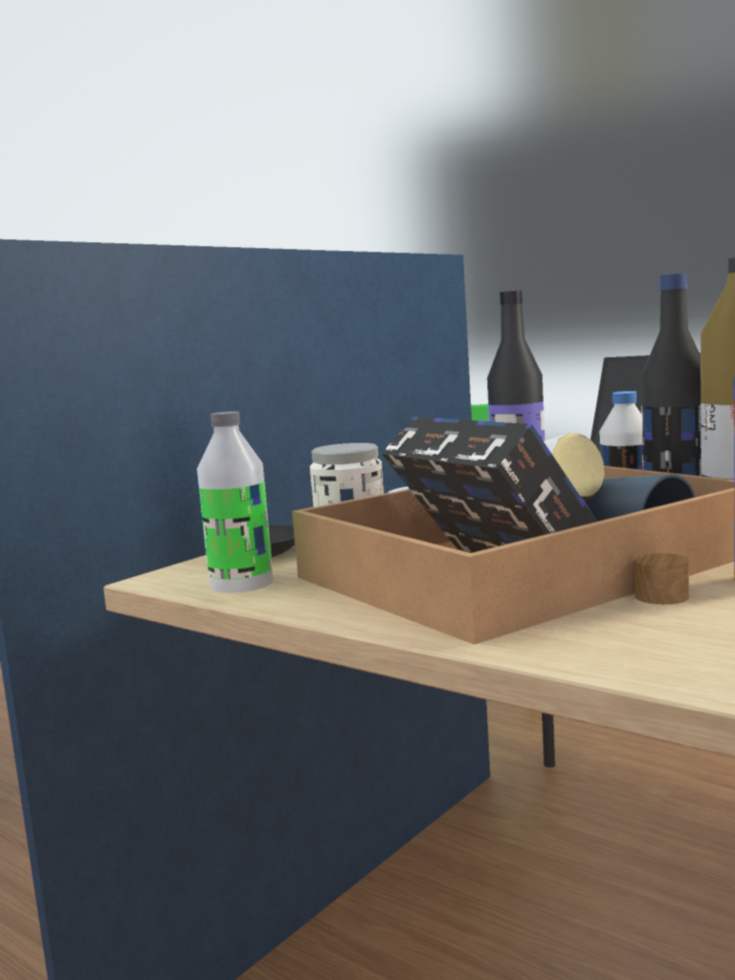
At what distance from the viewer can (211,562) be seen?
3.144ft

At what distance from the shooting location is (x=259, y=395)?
59.05 inches

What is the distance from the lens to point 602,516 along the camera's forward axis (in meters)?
0.962

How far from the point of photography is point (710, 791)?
6.601 ft

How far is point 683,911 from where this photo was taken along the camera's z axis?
161.9 centimetres

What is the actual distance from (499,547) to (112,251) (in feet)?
2.596

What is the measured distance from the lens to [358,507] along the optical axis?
3.345 ft

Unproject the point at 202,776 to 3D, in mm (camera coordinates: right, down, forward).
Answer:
(-265, 460, 1448)

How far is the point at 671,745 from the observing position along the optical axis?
2.242 m

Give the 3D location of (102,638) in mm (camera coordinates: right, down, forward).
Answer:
(-378, 213, 1288)

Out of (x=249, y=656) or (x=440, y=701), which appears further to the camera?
(x=440, y=701)

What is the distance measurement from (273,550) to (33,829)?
53.5cm

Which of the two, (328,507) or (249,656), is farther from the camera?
(249,656)

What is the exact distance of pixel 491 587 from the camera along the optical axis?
750 millimetres

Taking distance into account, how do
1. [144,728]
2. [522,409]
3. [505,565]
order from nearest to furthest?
[505,565] → [522,409] → [144,728]

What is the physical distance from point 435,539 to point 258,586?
239 mm

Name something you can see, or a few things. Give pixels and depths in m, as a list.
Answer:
- box [485, 480]: 0.864 m

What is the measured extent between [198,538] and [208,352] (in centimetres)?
29.1
